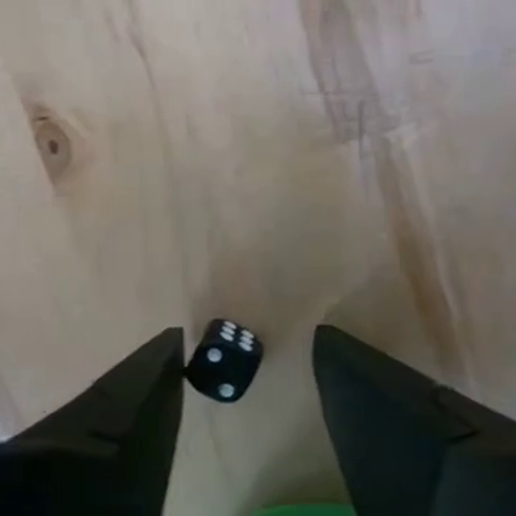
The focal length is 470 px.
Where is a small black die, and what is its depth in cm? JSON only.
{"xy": [224, 360], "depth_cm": 9.5}
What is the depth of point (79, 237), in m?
0.10
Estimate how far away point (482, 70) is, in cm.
8.5
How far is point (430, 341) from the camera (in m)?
0.10
